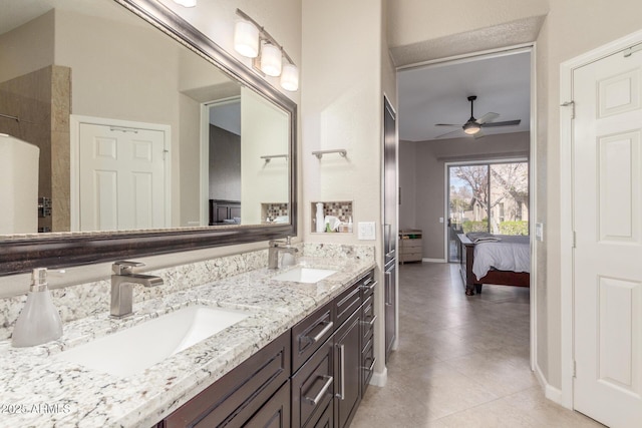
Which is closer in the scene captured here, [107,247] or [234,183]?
[107,247]

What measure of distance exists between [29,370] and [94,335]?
0.19 m

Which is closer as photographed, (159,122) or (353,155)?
(159,122)

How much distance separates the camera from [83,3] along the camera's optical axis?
1016 millimetres

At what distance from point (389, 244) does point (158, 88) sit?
1908 mm

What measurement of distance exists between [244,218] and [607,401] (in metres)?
2.32

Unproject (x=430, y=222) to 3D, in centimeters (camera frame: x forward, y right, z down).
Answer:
(749, 259, 19)

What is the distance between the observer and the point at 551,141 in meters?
2.05

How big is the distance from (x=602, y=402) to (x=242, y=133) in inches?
101

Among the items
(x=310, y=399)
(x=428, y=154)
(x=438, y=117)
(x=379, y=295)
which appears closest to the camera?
(x=310, y=399)

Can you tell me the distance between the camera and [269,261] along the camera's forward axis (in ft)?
6.31

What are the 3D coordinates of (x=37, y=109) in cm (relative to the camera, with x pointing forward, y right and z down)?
(88, -78, -29)

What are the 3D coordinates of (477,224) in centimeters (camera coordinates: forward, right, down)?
(713, 353, 23)

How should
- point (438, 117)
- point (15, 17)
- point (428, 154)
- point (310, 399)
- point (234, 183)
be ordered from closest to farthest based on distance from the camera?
point (15, 17) < point (310, 399) < point (234, 183) < point (438, 117) < point (428, 154)

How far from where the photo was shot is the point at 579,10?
190 centimetres

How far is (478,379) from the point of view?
2305mm

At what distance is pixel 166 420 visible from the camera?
585mm

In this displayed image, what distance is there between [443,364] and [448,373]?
0.14m

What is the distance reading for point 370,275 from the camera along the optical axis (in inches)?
83.5

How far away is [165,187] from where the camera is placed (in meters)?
1.29

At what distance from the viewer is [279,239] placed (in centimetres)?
214

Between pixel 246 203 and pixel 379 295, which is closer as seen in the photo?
pixel 246 203

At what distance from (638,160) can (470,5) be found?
4.93ft
